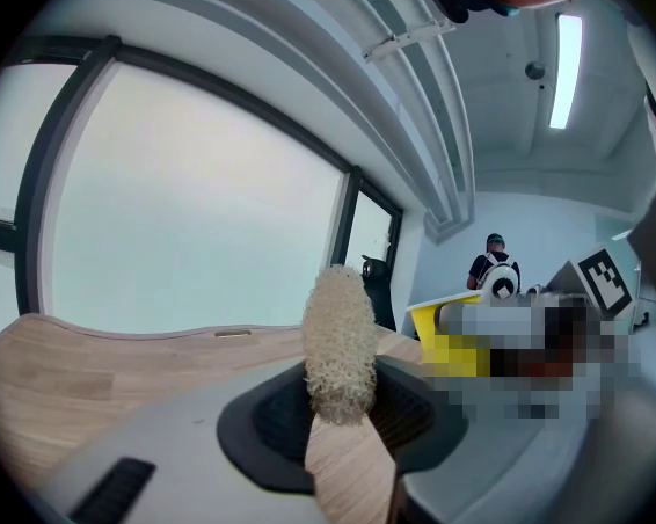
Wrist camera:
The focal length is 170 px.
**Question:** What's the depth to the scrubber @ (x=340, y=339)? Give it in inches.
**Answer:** Approximately 4 inches.

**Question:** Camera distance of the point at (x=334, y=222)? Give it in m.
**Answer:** The depth is 1.25 meters.

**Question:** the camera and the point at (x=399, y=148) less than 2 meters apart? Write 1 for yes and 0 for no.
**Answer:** 1

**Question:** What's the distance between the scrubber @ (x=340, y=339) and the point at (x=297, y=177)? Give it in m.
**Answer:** That's roughly 1.08 meters.

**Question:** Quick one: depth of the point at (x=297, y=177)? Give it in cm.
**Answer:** 100 centimeters from the camera.

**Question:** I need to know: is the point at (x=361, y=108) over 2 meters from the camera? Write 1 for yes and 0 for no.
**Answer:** 0

